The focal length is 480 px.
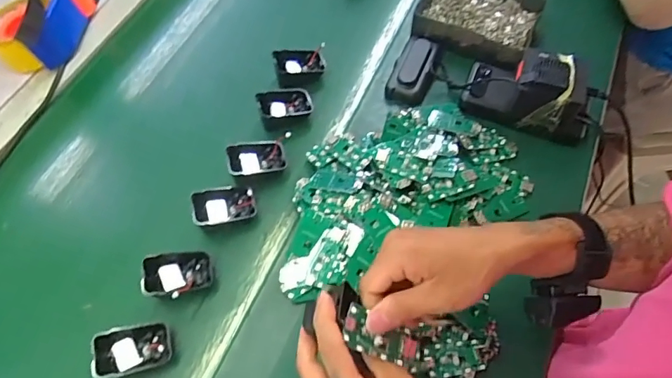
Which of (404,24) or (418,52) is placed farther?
(404,24)

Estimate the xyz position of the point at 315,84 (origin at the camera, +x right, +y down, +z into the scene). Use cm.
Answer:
(-2.8, -14.2, 64.9)

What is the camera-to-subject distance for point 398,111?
2.056 feet

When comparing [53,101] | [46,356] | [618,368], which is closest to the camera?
[618,368]

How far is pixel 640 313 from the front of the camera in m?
0.346

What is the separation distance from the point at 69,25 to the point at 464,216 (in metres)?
0.624

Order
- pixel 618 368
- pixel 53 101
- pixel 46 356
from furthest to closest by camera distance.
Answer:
pixel 53 101
pixel 46 356
pixel 618 368

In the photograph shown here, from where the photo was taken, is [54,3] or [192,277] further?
[54,3]

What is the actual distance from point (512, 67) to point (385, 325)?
0.439m

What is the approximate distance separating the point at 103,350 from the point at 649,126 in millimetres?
953

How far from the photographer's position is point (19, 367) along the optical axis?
0.582 meters

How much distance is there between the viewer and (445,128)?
59.6cm

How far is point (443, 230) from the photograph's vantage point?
1.243 ft

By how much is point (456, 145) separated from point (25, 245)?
0.566 meters

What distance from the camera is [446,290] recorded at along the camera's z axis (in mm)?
351

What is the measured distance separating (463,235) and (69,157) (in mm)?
510

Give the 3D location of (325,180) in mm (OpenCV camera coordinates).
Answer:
(-13, -10, 563)

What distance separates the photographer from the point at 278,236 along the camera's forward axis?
0.544m

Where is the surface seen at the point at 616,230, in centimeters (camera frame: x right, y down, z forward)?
(24.3, 3.6, 41.3)

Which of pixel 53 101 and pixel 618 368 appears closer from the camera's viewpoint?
pixel 618 368

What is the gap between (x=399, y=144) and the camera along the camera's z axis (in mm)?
575

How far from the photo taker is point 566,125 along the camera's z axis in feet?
1.913

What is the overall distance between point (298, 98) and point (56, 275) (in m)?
0.394
